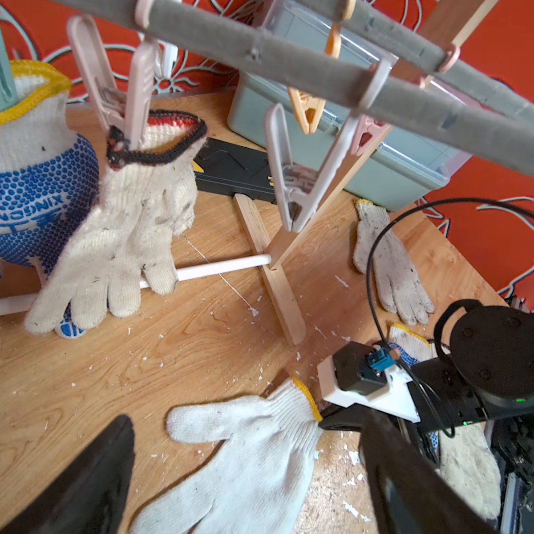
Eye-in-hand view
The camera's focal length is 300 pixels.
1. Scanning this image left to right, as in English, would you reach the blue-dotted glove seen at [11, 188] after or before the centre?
before
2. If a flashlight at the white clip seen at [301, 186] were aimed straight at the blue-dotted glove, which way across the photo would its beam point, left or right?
left
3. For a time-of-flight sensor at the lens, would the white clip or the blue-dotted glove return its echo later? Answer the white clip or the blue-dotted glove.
the blue-dotted glove
